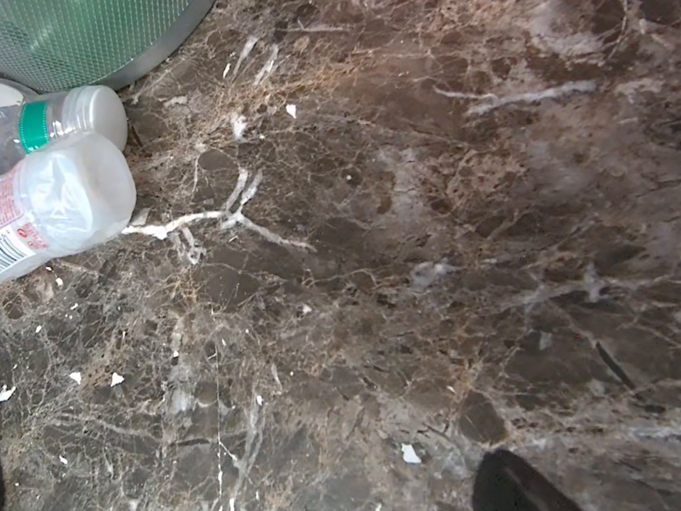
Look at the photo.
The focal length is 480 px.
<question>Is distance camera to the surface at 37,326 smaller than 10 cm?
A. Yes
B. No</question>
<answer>B.</answer>
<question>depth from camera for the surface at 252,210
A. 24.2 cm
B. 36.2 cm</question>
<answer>A.</answer>
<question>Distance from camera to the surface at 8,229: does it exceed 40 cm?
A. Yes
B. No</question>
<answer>B.</answer>
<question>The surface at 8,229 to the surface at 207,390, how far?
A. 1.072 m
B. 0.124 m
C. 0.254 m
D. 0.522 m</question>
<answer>B.</answer>
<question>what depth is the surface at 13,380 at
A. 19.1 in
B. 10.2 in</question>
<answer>B.</answer>
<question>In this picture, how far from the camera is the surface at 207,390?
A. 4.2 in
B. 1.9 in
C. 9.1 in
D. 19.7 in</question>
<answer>C.</answer>
